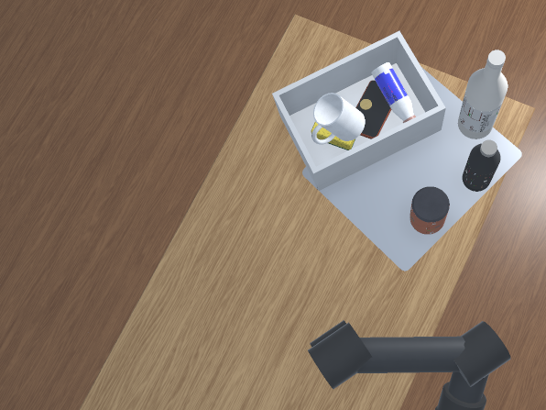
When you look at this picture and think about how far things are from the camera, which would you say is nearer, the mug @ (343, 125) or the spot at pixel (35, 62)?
mug @ (343, 125)
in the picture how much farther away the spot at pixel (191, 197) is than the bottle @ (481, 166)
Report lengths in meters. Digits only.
1.08
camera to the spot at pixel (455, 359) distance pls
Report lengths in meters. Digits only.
1.01
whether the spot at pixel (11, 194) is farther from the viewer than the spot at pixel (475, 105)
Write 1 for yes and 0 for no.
1
